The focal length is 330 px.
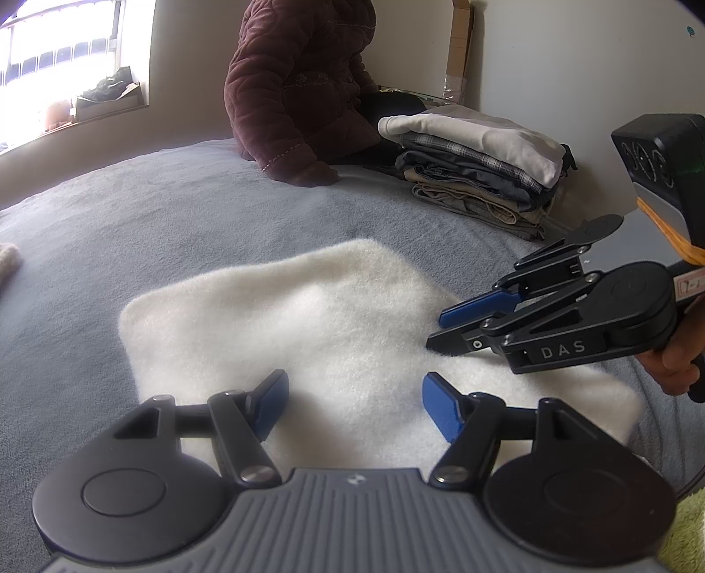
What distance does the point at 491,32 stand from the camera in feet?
3.883

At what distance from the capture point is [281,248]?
35.2 centimetres

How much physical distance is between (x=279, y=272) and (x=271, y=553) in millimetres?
197

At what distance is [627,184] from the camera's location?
1.129 meters

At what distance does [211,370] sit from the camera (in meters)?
0.163

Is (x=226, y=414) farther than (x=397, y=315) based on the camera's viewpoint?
No

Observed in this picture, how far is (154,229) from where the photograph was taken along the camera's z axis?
1.201 ft

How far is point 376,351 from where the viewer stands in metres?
0.183

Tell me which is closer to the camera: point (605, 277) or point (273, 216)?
point (605, 277)

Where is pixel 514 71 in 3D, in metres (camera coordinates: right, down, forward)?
(0.800, -1.168, 1.241)

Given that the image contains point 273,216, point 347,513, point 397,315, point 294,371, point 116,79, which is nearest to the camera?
point 347,513

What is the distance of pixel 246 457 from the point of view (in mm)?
66

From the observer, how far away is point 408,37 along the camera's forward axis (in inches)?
52.53

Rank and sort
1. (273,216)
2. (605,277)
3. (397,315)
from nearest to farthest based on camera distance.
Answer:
(605,277) → (397,315) → (273,216)

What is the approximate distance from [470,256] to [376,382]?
27.5 centimetres

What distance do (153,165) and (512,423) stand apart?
2.743 ft

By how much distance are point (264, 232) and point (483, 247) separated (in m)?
0.284

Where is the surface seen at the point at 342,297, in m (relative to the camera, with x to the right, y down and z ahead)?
(-0.010, -0.002, 0.213)

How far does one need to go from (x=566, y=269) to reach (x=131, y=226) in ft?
1.605

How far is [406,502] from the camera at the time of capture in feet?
0.178

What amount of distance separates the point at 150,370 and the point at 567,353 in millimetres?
217

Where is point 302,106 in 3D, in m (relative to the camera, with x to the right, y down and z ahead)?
(-0.118, -0.408, 0.602)

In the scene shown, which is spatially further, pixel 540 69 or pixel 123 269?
pixel 540 69
